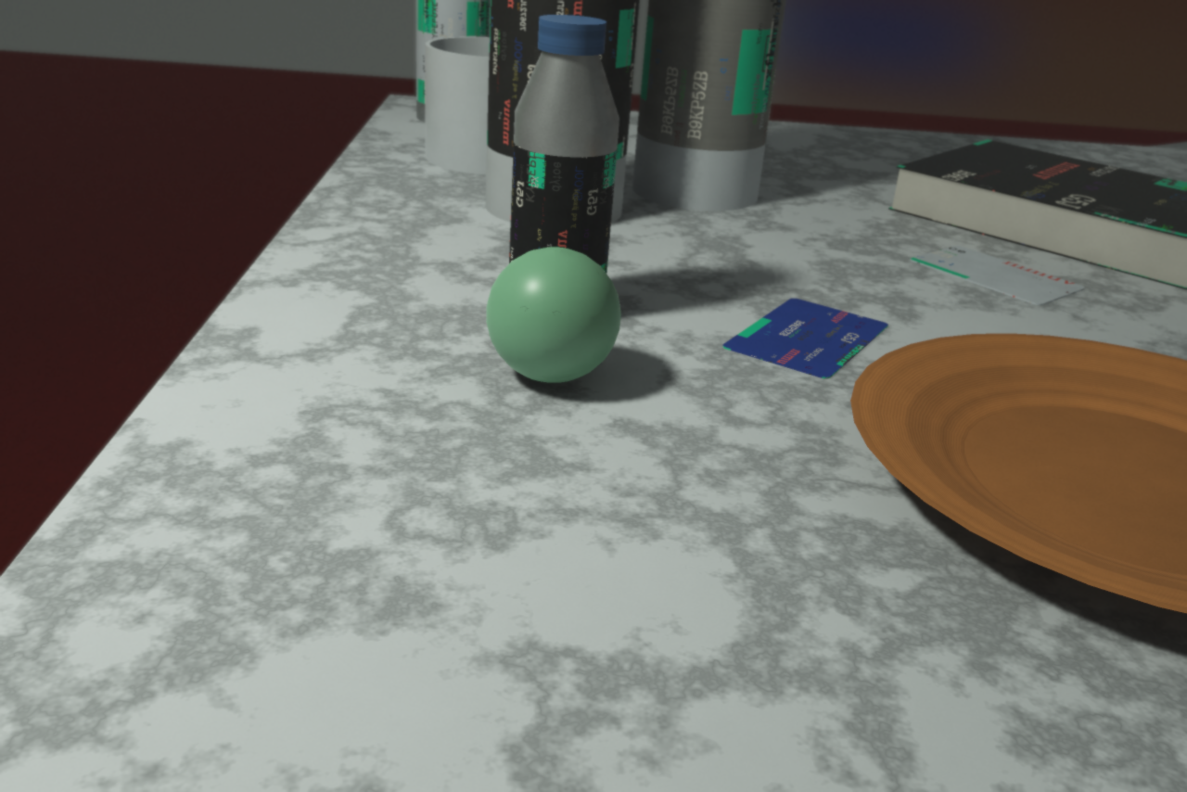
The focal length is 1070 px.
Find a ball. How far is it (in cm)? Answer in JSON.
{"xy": [553, 314], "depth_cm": 42.2}
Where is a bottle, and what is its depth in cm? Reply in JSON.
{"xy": [565, 145], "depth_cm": 47.5}
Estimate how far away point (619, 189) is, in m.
0.67
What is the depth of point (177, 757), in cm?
25.7
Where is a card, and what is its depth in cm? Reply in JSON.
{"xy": [807, 338], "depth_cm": 52.0}
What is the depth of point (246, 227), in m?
2.89
